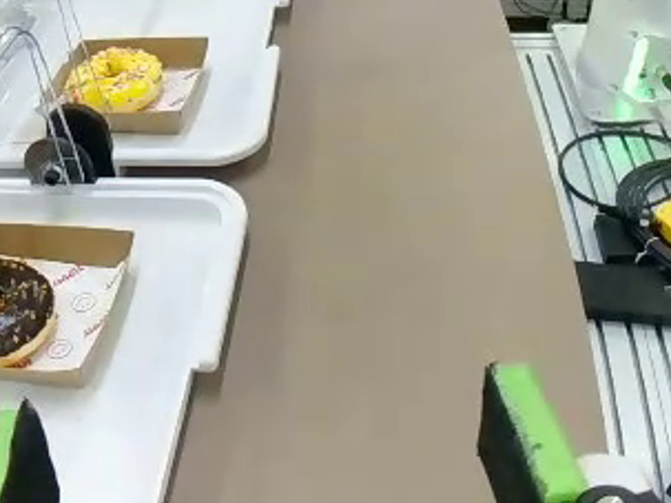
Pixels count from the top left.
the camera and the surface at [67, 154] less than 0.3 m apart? no
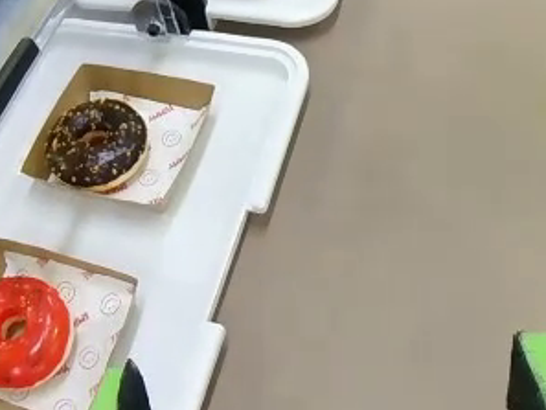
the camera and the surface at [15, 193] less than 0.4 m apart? no
